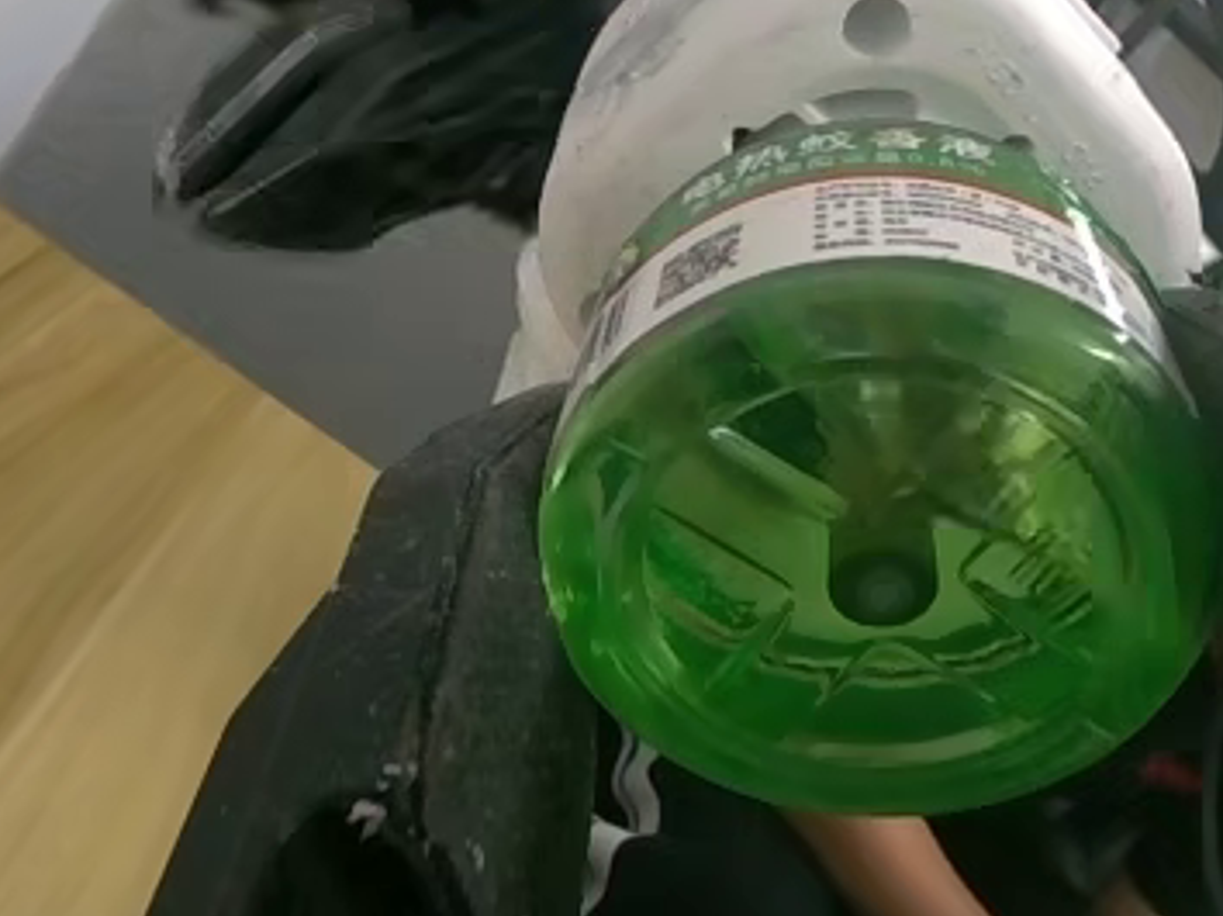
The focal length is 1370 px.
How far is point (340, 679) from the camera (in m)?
0.066
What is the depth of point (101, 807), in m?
0.351
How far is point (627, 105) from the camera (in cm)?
13.4
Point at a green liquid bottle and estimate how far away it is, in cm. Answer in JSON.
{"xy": [879, 513], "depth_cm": 8.3}
